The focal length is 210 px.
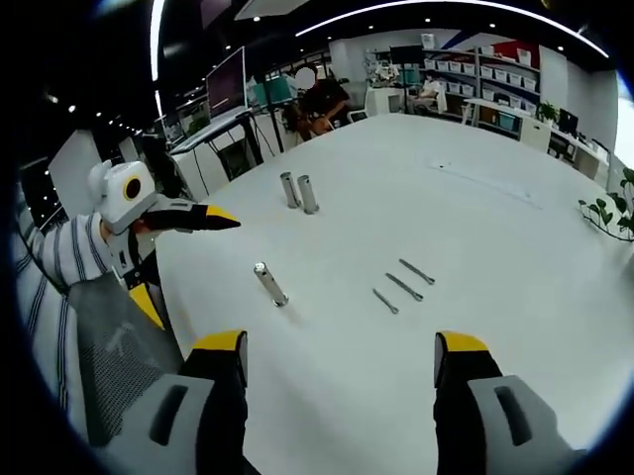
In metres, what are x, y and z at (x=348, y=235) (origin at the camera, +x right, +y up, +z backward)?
(0.025, 0.010, -0.295)

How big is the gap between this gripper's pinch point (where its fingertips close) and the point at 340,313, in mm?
85

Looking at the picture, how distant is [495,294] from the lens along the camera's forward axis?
0.18 metres

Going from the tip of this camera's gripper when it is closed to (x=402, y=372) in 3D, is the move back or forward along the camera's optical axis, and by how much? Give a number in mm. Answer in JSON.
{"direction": "forward", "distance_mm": 27}

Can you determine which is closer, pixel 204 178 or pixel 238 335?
pixel 238 335

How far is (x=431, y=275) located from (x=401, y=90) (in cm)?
401.2

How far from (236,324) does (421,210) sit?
0.31 meters

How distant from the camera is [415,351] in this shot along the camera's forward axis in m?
0.16

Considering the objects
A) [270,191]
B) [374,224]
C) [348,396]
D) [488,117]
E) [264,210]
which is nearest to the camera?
[348,396]

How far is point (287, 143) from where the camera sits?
210.9 centimetres

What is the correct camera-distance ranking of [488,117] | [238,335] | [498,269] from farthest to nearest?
[488,117] > [498,269] > [238,335]

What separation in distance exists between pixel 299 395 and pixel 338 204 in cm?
29.0

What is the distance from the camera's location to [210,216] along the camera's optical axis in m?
0.22

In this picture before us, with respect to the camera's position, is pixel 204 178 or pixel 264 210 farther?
pixel 204 178

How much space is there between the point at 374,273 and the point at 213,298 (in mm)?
216

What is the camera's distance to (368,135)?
25.29 inches

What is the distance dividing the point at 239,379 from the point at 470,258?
0.27 metres

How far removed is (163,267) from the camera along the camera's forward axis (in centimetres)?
32.0

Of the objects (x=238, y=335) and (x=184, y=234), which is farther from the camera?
(x=184, y=234)

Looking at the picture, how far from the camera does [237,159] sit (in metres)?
2.09

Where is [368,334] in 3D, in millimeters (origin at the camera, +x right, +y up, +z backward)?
(36, -89, -187)

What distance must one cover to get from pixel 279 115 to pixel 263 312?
2.08 m

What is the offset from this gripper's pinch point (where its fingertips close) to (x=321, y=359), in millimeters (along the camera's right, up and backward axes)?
(-13, -49, -50)

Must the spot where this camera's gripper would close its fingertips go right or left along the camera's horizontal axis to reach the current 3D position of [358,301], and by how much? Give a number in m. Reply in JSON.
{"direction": "right", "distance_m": 0.025}

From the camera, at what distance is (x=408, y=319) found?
0.19 m

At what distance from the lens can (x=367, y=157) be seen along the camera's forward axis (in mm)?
491

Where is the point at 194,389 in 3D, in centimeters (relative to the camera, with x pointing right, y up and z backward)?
(-4.8, -5.2, -4.8)
